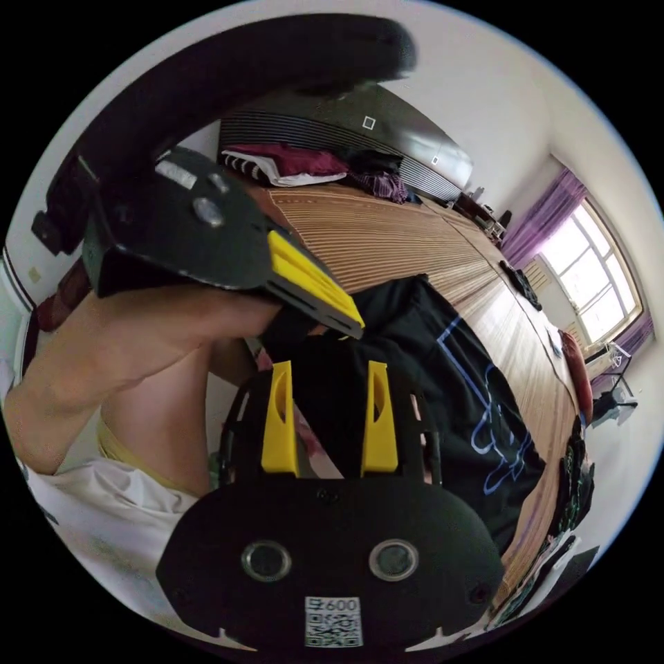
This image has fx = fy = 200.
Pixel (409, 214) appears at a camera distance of 78.1 cm.
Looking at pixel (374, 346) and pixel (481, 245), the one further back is pixel (481, 245).
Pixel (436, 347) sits 35.6 cm from the camera.
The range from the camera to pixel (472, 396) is 32.9 cm.
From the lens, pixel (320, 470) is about 32.4 cm away.
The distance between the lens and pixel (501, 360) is 47.7 cm.
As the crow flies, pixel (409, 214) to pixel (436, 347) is 76.6 cm.
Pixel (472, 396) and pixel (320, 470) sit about 34.0 cm from each other.
